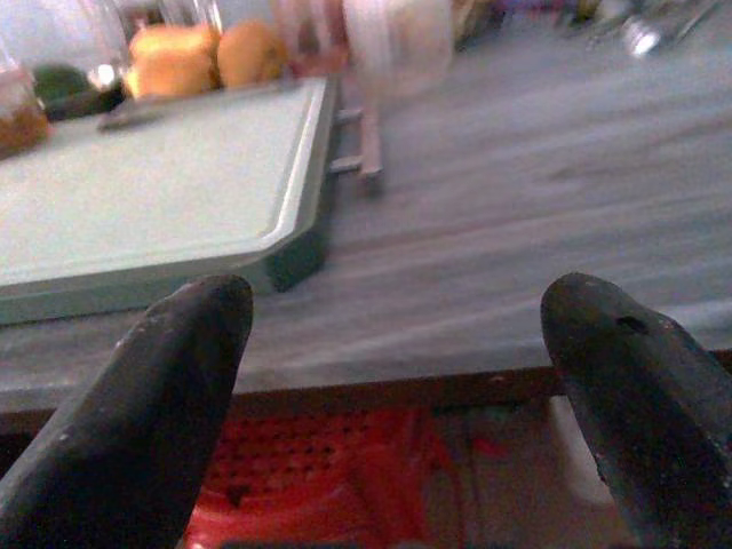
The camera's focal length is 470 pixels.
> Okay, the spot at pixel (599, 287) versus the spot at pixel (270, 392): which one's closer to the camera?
spot at pixel (599, 287)
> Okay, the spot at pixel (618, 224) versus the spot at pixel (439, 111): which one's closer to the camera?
spot at pixel (618, 224)
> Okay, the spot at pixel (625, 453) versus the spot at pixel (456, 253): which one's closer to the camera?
spot at pixel (625, 453)
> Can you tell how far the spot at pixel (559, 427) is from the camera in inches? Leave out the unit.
30.0
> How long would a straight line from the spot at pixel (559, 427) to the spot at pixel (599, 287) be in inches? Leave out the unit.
30.0
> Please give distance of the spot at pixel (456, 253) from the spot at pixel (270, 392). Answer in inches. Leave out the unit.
4.3
